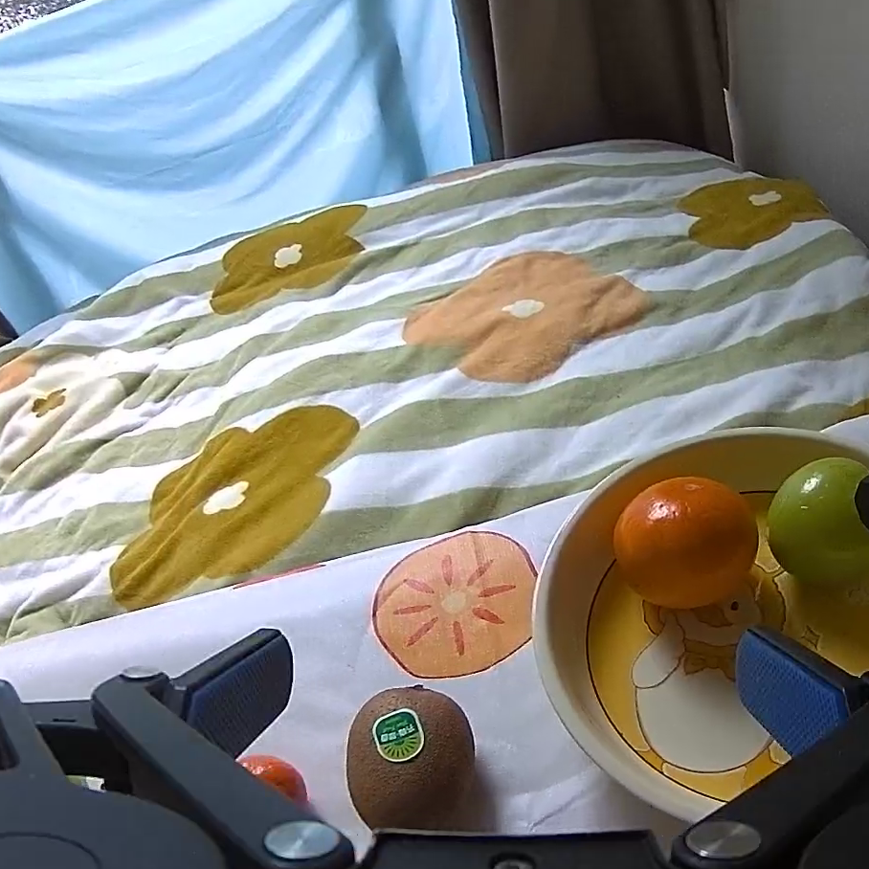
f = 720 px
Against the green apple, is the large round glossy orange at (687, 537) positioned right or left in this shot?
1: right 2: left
2
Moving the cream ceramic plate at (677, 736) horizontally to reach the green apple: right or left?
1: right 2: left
1
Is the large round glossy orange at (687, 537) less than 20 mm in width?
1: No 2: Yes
1
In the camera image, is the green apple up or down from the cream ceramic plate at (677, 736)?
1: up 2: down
1
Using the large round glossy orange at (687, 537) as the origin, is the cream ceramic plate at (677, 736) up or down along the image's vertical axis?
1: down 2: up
1
